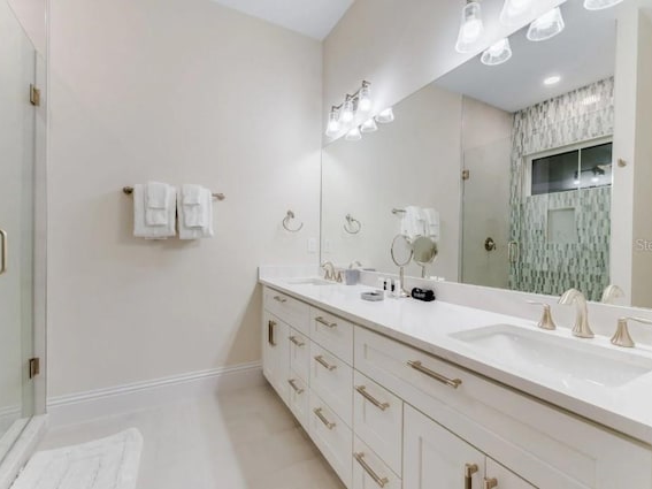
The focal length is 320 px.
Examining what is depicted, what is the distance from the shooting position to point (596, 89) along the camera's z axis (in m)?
0.99

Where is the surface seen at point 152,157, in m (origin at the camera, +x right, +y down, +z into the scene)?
(-1.15, -0.58, 2.16)

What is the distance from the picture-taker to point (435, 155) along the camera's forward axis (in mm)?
1681

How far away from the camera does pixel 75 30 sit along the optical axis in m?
1.99

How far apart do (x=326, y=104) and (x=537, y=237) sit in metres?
2.08

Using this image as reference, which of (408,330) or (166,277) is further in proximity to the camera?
(166,277)

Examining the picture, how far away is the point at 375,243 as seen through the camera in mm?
2160

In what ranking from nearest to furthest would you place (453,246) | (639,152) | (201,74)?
(639,152), (453,246), (201,74)

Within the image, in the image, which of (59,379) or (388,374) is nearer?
(388,374)

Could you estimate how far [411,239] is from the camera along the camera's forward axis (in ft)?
6.04

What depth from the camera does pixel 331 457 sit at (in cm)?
137

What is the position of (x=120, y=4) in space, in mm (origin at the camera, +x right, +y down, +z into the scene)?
(-1319, -1544, 2097)

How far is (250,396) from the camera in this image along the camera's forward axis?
7.53 ft

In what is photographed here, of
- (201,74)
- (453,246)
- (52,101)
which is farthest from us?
(201,74)

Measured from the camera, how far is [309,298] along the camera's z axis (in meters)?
1.60

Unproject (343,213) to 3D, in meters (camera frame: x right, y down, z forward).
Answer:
(0.14, -0.24, 2.49)

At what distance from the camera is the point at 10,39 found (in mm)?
1709

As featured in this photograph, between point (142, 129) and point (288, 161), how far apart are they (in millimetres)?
1017

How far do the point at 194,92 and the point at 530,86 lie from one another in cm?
209

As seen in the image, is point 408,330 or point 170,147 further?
point 170,147

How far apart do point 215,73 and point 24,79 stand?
1.07 metres

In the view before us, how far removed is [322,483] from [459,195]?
1491 millimetres

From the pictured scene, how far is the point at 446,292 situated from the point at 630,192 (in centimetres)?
80
